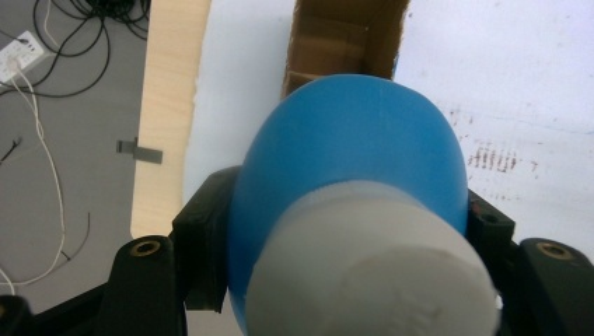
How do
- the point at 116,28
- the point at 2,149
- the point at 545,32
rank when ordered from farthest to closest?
1. the point at 2,149
2. the point at 116,28
3. the point at 545,32

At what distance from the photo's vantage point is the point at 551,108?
1.455 feet

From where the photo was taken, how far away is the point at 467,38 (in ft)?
1.402

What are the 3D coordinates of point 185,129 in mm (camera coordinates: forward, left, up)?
(465, 171, 60)

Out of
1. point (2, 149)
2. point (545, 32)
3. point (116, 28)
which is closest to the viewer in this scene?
point (545, 32)

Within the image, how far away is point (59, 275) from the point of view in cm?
121.7

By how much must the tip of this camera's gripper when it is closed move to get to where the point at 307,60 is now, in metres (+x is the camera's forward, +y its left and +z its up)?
(0.313, -0.005, 0.159)

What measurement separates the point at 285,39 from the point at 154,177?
290 millimetres

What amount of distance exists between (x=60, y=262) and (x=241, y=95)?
1.252 meters

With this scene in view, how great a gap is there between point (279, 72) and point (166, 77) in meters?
0.171

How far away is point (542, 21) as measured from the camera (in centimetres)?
42.3

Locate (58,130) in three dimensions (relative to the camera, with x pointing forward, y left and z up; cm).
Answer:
(112.0, 88.8, 13.9)

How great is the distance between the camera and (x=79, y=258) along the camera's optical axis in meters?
1.203

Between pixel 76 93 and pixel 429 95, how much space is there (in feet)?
3.948

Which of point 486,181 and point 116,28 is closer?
point 486,181

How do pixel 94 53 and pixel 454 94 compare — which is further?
pixel 94 53

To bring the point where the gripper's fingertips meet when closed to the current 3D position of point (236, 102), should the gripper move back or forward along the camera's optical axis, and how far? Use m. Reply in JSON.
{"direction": "forward", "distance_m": 0.331}

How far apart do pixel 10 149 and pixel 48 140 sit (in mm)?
149

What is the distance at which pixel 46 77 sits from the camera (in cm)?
108.7

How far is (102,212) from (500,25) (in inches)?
52.44

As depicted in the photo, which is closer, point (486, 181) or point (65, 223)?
point (486, 181)

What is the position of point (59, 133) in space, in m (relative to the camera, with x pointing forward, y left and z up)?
(1.122, 0.885, 0.129)

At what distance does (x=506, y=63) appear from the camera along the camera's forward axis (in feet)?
1.420

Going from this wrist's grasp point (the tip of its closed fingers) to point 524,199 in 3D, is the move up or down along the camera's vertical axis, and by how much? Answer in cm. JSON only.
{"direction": "down", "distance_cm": 4.1}

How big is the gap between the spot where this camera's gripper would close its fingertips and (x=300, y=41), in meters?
0.359

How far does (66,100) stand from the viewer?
1.101 meters

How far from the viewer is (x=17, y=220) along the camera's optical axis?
1.177m
